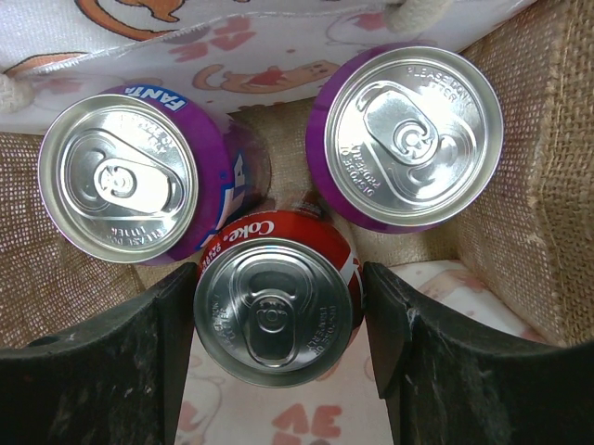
The purple Fanta can seen at x=145, y=171 is approximately 6 centimeters in width.
